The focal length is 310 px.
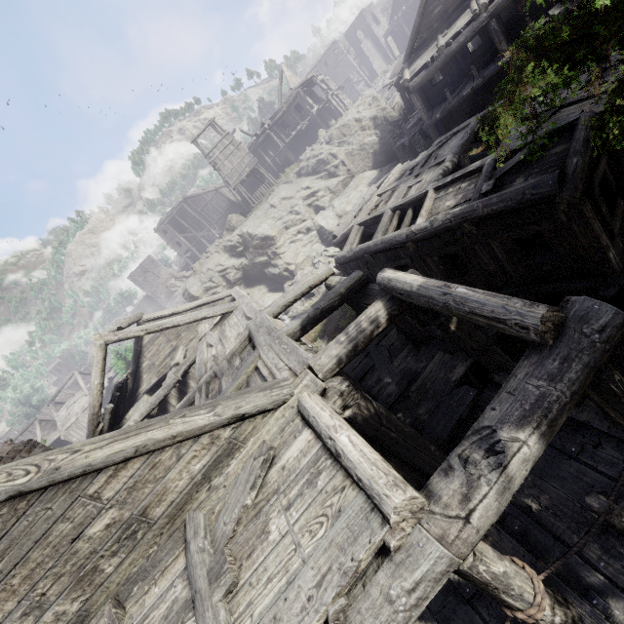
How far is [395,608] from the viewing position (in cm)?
279

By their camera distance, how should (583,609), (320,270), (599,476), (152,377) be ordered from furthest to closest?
(152,377) → (320,270) → (599,476) → (583,609)

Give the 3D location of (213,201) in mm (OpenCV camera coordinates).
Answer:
(-15810, -17679, 49844)

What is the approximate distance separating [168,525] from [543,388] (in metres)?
5.05

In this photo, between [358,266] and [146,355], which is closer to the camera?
[358,266]

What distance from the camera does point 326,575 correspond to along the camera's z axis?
2930mm

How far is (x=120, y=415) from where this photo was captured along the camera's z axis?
1589cm

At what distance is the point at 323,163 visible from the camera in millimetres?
26406

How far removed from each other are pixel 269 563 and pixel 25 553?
3.15 metres

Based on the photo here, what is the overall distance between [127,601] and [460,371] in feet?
21.9

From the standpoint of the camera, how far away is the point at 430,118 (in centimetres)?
1920

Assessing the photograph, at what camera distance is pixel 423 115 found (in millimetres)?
19188

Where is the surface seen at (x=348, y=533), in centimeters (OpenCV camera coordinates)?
(36, 217, 305)

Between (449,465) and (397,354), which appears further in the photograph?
(397,354)

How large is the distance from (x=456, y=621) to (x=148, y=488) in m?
4.46

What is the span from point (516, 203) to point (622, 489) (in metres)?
5.95

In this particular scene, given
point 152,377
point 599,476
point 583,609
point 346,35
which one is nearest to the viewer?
point 583,609

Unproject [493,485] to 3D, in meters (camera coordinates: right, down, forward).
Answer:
(1.69, 1.61, 2.91)

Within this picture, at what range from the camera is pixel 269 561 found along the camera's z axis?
3.41 meters

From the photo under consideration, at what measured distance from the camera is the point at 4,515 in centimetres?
373

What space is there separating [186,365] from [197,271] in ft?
54.5

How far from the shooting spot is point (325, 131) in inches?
1200

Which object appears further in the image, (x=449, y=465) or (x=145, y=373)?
(x=145, y=373)
